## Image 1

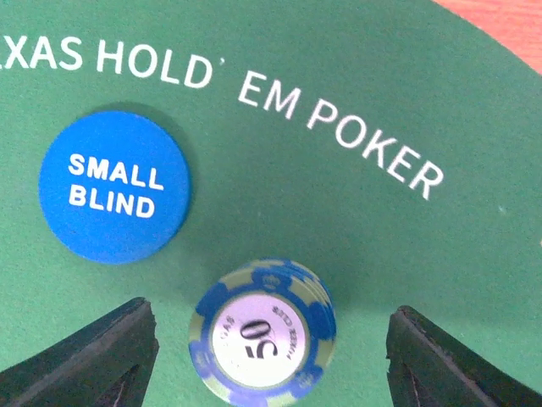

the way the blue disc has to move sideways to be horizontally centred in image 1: right.
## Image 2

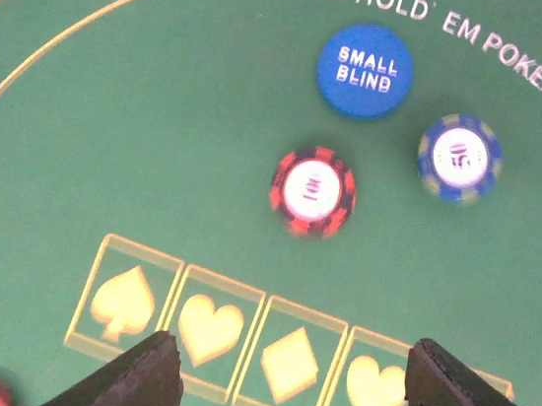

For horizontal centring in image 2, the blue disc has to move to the left.
